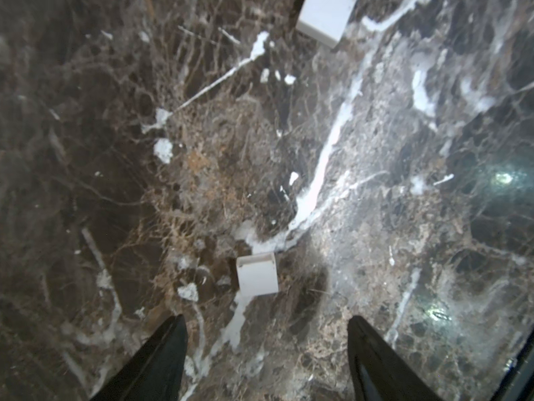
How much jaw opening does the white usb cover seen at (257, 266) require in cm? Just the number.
1.9
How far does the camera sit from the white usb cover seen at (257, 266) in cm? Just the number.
10.6
